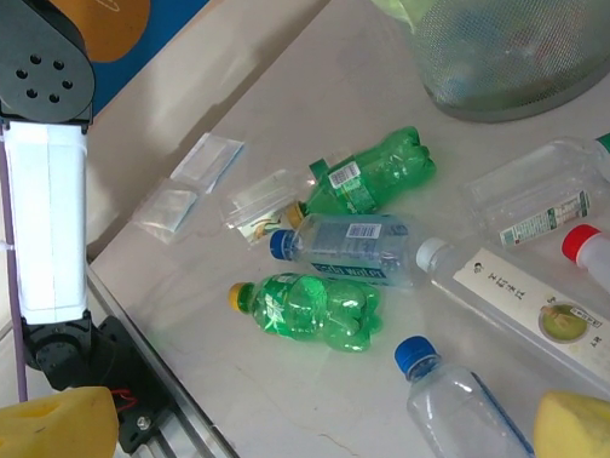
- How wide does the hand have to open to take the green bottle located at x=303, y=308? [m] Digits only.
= 0.058
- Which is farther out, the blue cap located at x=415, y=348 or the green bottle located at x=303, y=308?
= green bottle
